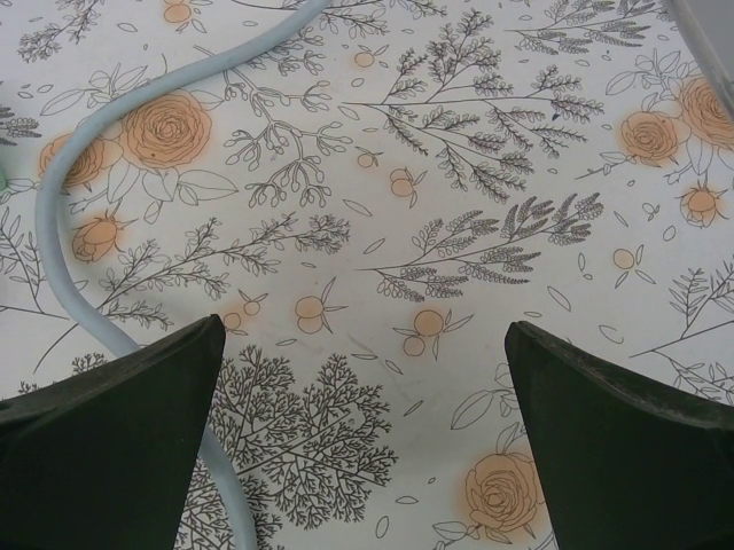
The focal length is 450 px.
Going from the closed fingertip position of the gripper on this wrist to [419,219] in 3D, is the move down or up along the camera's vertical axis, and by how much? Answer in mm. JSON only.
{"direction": "up", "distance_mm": 42}

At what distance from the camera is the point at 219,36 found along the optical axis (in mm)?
216

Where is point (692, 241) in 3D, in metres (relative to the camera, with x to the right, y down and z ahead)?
(0.142, -0.014, 0.197)

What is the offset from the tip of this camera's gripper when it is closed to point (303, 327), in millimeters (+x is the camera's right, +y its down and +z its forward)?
(-24, 2, 28)

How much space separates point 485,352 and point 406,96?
0.122 metres

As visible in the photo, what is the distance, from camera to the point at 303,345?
17.6cm

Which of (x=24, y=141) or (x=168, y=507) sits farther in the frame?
(x=24, y=141)

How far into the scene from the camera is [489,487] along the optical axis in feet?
0.538

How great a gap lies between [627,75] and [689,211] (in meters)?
0.075

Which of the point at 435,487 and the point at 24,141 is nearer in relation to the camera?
the point at 435,487

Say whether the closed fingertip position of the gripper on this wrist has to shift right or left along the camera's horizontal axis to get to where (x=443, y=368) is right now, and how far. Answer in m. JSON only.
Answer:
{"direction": "right", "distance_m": 0.031}

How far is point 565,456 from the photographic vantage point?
10.5 centimetres

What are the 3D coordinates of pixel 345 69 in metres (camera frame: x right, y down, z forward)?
(-0.011, -0.097, 0.214)

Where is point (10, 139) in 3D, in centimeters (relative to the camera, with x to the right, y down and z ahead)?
(-15.6, -5.9, 19.5)

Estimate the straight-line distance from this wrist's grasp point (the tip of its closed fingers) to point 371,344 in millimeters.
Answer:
29

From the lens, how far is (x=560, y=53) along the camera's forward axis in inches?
8.79

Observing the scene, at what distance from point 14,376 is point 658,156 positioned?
28.7 centimetres

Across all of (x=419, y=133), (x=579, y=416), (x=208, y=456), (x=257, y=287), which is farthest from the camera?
(x=419, y=133)

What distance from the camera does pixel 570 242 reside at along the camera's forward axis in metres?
0.194

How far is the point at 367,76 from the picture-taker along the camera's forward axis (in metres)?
0.213

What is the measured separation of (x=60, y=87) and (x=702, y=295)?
0.298m

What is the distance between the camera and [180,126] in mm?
201

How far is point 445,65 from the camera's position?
217 millimetres

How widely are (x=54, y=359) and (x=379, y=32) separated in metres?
0.203

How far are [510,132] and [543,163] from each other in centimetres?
2.1

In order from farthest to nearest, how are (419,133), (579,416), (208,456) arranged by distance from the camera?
(419,133) → (208,456) → (579,416)

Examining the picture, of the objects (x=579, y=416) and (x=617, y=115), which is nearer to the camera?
(x=579, y=416)
